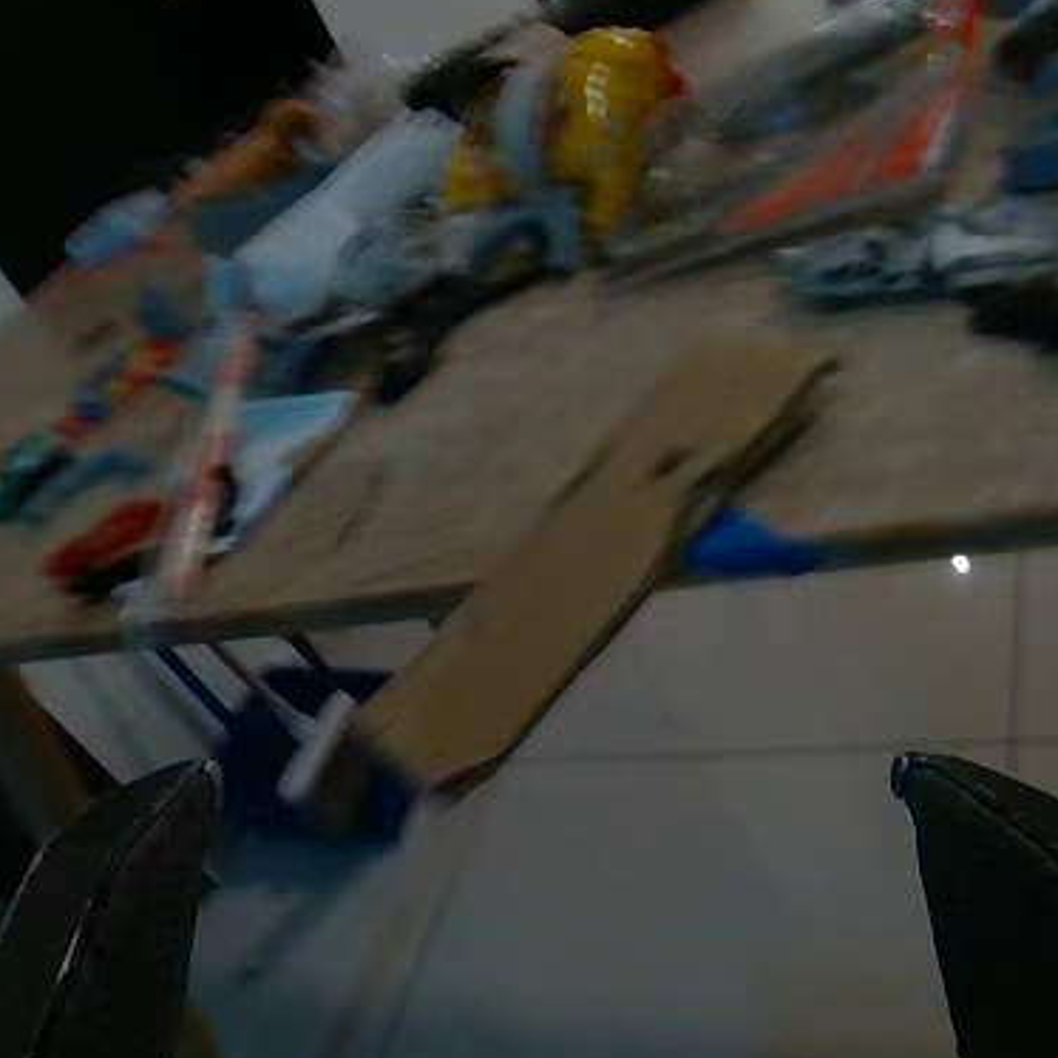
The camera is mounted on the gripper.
* **physical length of the small cardboard scrap located at (730, 404):** 154 mm
